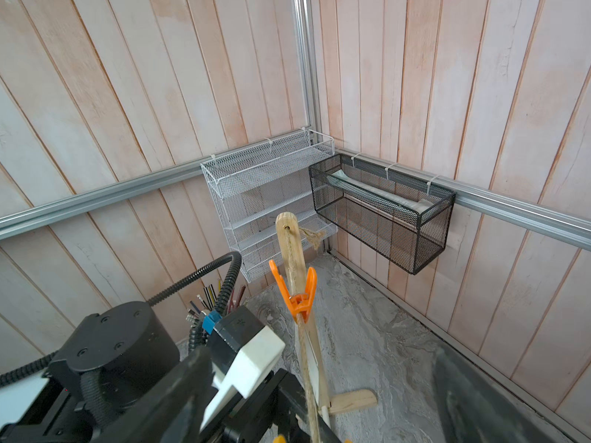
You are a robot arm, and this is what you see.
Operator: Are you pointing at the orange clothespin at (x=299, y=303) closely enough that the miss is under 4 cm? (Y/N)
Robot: N.
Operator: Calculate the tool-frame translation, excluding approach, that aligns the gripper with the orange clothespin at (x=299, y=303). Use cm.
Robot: 2.1 cm left, then 6.3 cm down.
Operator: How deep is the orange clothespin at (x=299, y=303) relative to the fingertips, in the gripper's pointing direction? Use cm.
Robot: 9.2 cm.
